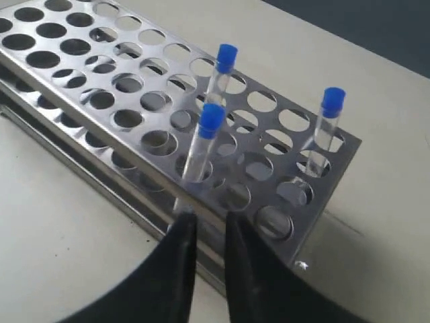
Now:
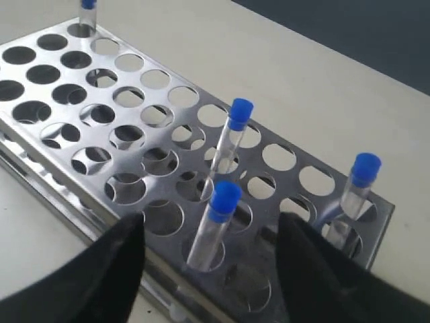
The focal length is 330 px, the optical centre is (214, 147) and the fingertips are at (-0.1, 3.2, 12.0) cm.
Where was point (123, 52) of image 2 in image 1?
[122, 14]
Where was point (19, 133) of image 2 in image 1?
[33, 75]
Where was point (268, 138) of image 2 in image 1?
[253, 86]
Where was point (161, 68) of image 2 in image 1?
[157, 28]
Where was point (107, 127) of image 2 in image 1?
[109, 74]
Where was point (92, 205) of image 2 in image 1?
[98, 133]
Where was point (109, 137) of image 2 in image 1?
[111, 81]
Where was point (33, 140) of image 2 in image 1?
[45, 81]
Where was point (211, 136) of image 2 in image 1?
[201, 84]
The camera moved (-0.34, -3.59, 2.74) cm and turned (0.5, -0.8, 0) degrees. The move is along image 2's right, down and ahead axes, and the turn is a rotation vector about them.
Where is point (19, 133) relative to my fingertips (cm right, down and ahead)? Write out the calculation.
Match in image 1: (33, 75)
Lens distortion: small
With the camera's turn undone = (33, 75) rotated by (-0.5, 0.8, 0) degrees = (39, 79)
Shift in y = 79 - 133 = -54 px
Pixels from centre = 79 - 147 = -68 px
Depth = (focal length * move down - pixels from centre * move ahead) / shift = (330 * (-3.59) - (-68) * 2.74) / (-54) = (-1184.7 - (-186.32)) / (-54) = -998.38 / (-54) = 18.5 cm
Right of the camera ~ -10.8 cm
Down from the camera ~ -0.8 cm
From the fingertips = (right, down, depth) - fingertips = (-10.8, -0.8, 18.5) - (-0.1, 3.2, 12.0) = (-10.7, -4.0, 6.5) cm
Is that point where the fingertips would close? no
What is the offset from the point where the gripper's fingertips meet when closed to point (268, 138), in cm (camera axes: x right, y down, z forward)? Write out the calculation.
Match in image 1: (253, 86)
Lens distortion: small
With the camera's turn undone = (253, 86) rotated by (-0.5, 0.8, 0) degrees = (258, 89)
Shift in y = 89 - 138 = -49 px
Pixels from centre = 89 - 147 = -58 px
Depth = (focal length * move down - pixels from centre * move ahead) / shift = (330 * (-3.59) - (-58) * 2.74) / (-49) = (-1184.7 - (-158.92)) / (-49) = -1025.78 / (-49) = 20.9 cm
Right of the camera = (x - centre x) * depth / focal length = (268 - 214) * 20.9 / 330 = 3.4 cm
Down from the camera = (y - centre y) * depth / focal length = (138 - 147) * 20.9 / 330 = -0.6 cm
From the fingertips = (right, down, depth) - fingertips = (3.4, -0.6, 20.9) - (-0.1, 3.2, 12.0) = (3.5, -3.8, 8.9) cm
Is that point where the fingertips would close? no
